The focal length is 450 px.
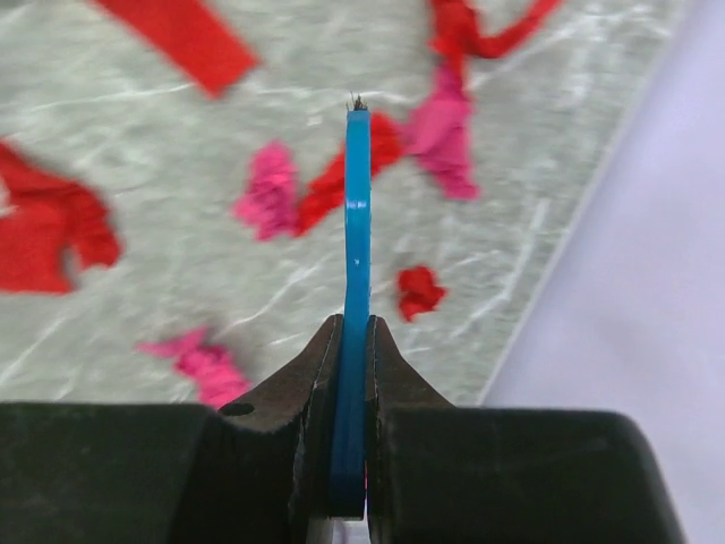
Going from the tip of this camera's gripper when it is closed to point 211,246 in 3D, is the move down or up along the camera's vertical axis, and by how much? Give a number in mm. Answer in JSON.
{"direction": "up", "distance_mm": 35}

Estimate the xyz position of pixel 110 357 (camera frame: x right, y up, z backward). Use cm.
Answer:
(-19.0, -6.4, -32.2)

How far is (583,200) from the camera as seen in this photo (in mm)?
421

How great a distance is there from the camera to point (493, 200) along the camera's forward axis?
388 mm

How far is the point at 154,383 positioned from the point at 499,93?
0.354 m

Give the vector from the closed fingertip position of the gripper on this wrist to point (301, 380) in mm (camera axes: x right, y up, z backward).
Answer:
(-8, -3, 61)

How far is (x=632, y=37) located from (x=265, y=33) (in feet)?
1.032

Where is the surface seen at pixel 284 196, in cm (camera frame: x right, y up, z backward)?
(-5.9, 5.0, -30.8)

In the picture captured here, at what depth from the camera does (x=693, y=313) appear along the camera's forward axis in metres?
0.345

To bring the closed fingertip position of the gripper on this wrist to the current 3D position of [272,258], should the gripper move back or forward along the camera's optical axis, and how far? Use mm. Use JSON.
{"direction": "forward", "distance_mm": 190}

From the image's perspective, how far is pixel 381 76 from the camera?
32.3cm

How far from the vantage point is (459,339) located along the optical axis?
1.387ft

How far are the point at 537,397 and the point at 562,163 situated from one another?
0.230 meters

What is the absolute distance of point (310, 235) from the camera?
343 millimetres

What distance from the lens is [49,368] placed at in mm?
310

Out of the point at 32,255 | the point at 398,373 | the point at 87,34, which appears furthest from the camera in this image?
the point at 32,255

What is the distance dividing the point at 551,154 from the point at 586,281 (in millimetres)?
134

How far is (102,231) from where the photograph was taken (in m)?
0.289

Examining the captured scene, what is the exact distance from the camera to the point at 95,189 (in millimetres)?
286

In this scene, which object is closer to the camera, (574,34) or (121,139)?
(121,139)

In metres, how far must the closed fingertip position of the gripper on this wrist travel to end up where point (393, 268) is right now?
0.228

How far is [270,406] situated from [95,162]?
0.907 ft

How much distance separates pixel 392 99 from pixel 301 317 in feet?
0.602

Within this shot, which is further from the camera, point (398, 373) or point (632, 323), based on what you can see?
point (632, 323)

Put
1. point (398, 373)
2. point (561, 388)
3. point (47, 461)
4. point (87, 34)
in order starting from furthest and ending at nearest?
point (561, 388) → point (87, 34) → point (398, 373) → point (47, 461)

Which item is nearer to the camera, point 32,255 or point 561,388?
point 32,255

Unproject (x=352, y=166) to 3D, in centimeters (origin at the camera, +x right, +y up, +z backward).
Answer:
(-0.6, 3.3, -14.3)
